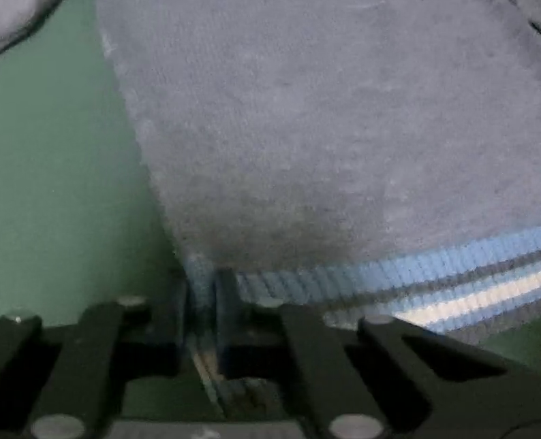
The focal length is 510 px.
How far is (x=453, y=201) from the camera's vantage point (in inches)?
10.25

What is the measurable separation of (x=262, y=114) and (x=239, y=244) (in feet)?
0.259

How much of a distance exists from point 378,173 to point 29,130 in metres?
0.178

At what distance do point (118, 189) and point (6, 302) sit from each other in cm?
7.2

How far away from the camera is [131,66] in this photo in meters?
0.255

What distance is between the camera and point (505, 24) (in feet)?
1.219

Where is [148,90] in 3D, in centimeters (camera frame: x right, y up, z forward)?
(-6.3, 6.6, 25.0)

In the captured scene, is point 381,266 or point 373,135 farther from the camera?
point 373,135

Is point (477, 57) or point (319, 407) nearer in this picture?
point (319, 407)

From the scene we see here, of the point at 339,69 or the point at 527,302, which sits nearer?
the point at 527,302

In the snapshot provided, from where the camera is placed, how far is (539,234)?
0.258 metres

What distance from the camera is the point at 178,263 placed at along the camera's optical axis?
212mm

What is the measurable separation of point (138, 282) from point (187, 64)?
0.127 meters

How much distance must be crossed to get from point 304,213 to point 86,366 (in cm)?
16.8

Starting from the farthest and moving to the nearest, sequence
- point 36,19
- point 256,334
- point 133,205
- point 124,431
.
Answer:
point 36,19 > point 133,205 > point 256,334 > point 124,431

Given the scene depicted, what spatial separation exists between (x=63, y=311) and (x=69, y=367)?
0.414 feet

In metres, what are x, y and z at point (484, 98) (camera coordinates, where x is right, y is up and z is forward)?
(0.146, 0.077, 0.313)

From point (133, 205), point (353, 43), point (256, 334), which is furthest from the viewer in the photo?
point (353, 43)

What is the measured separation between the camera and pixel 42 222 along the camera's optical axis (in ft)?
0.670

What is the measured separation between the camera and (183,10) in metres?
0.286

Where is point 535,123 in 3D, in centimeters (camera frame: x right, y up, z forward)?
(18.5, 6.0, 31.2)

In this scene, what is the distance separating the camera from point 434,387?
73 mm

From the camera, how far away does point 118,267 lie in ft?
0.672
